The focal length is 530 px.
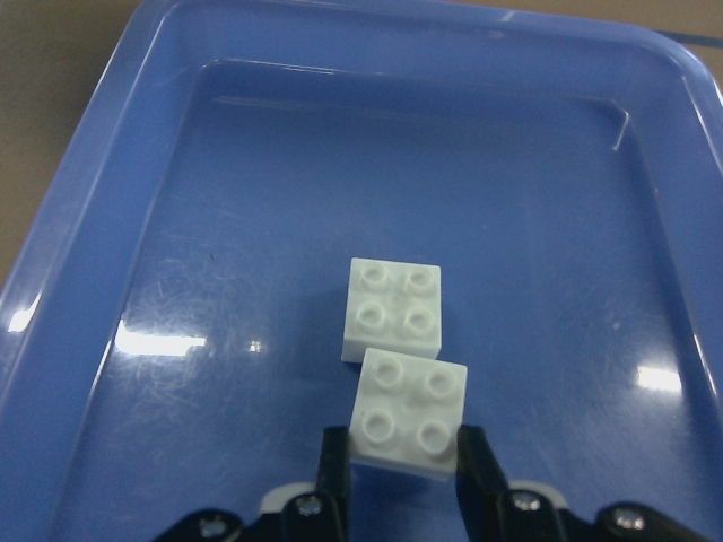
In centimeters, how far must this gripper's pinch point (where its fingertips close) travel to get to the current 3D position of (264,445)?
4.5

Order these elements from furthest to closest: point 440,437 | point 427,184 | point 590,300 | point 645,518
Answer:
point 427,184
point 590,300
point 440,437
point 645,518

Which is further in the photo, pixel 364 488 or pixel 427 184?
pixel 427 184

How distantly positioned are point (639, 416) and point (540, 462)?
0.042 m

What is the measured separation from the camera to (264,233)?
8.36 inches

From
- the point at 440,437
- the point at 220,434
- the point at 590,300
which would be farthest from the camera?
the point at 590,300

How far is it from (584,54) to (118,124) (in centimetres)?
21.6

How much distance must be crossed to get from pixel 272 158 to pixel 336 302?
7.7 centimetres

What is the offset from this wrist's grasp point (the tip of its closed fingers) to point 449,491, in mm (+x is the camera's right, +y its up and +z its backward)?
(15, -12, -6)

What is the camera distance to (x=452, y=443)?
14.9cm

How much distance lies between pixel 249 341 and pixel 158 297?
1.51 inches

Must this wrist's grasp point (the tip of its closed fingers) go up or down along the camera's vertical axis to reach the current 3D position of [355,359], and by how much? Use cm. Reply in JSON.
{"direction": "up", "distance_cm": 2.7}

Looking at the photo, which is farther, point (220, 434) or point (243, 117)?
point (243, 117)

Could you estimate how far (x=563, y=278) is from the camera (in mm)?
212

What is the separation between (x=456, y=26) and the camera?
250 millimetres

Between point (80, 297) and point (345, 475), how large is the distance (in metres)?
0.109

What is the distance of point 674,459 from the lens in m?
0.178

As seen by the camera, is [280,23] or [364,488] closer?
[364,488]

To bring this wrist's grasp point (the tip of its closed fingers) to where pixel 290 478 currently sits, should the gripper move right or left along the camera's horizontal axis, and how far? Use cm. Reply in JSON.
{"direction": "left", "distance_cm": 3.5}

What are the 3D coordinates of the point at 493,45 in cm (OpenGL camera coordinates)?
(6.3, 11.0, -25.5)

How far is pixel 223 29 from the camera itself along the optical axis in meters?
0.253

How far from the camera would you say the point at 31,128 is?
0.762 feet

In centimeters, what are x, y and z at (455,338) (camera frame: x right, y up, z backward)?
(3.4, -2.5, -19.5)

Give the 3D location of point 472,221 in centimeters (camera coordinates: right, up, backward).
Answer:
(4.6, 2.1, -22.4)

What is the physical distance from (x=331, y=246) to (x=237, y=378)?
64 mm

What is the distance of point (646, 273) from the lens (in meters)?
0.217

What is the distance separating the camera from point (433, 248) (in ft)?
0.704
